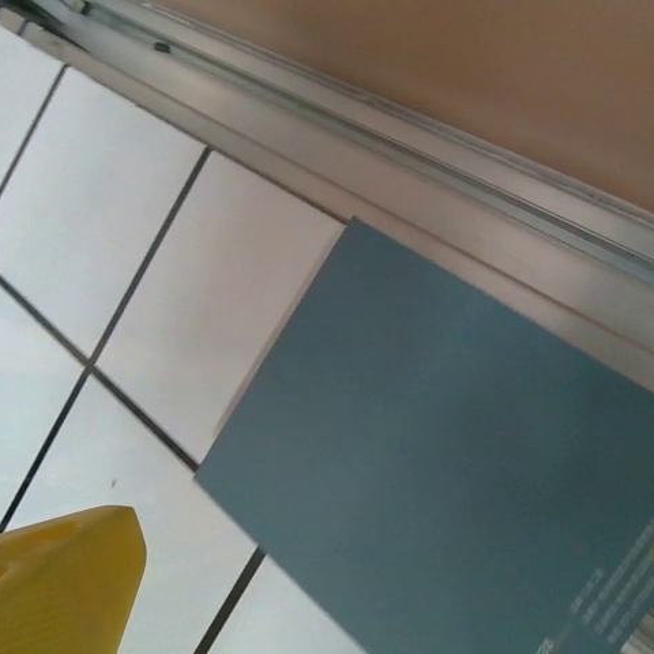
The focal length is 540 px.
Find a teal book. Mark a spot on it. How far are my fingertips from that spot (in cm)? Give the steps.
Where the fingertips would meet: pixel (397, 531), depth ≈ 9.3 cm
Teal book: pixel (468, 463), depth ≈ 13.9 cm
Forward = object depth - fingertip depth = 13.9 - 9.3 = 4.6 cm
Right of the fingertips ≈ 1.9 cm
Down from the fingertips ≈ -0.1 cm
Distance = √(forward² + right² + down²) = √(4.6² + 1.9² + (-0.1)²) = 5.0 cm
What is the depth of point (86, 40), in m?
0.241
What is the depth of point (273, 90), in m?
0.190
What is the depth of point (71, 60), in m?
0.237
